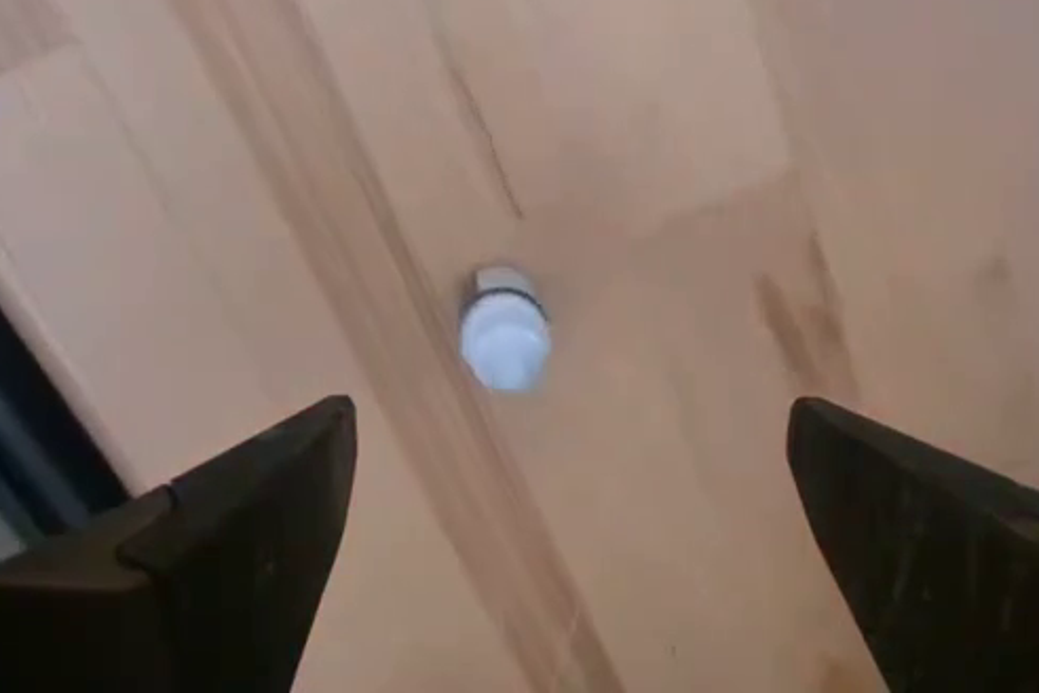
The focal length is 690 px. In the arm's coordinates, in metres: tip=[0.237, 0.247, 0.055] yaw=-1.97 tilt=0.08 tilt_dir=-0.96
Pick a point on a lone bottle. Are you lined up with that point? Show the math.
Lone bottle: pixel (505, 330)
Going straight down, the gripper lands at: (557, 312)
Offset right in the image: about -0.013 m
Offset up in the image: about 0.002 m
Image right, in the arm's axes = (cos(yaw), sin(yaw)) = (cos(-1.97), sin(-1.97)) = (-0.389, -0.921)
Image up, in the arm's axes = (-sin(yaw), cos(yaw)) = (0.921, -0.389)
Move = offset right * image right + offset up * image up = -0.013 * (-0.389, -0.921) + 0.002 * (0.921, -0.389) = (0.007, 0.011) m
New position = tip + move = (0.237, 0.247) + (0.007, 0.011) = (0.244, 0.258) m
Distance to move = sqrt(0.007^2 + 0.011^2) = 0.013 m
Lined up (within 0.02 m)? 0.013 < 0.02, so yes
